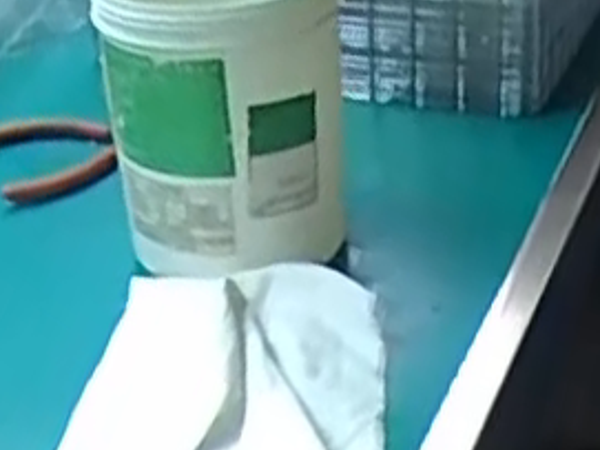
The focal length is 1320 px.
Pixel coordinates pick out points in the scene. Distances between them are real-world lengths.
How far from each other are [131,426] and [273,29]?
0.17 metres

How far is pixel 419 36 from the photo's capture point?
28.14 inches

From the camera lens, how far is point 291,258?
576 millimetres

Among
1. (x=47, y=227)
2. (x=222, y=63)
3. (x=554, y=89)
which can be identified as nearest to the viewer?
(x=222, y=63)

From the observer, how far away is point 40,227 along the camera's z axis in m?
0.65

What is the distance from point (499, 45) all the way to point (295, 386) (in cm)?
26.2

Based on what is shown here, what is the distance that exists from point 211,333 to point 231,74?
104 mm

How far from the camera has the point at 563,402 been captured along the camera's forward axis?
4.336 feet

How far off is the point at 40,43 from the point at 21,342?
322 mm

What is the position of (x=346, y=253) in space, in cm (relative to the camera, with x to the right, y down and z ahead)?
(2.2, 1.3, 61.2)

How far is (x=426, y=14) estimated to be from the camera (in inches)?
27.80

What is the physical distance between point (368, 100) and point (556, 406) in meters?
0.66

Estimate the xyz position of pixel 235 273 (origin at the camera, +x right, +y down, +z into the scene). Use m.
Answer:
(-0.028, 0.021, 0.580)

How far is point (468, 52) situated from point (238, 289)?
0.733 ft

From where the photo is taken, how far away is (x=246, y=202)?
559 mm

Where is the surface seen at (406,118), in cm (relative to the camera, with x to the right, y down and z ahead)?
(6.0, -6.0, 73.7)

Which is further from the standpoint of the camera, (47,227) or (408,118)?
(408,118)

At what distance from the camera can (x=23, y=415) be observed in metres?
0.52

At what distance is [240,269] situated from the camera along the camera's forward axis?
1.899 ft

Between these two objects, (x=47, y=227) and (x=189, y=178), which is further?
(x=47, y=227)

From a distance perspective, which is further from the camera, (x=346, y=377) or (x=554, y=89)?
(x=554, y=89)

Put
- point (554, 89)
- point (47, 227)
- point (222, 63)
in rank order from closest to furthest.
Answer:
point (222, 63) → point (47, 227) → point (554, 89)

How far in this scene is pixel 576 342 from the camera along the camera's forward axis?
129.7cm
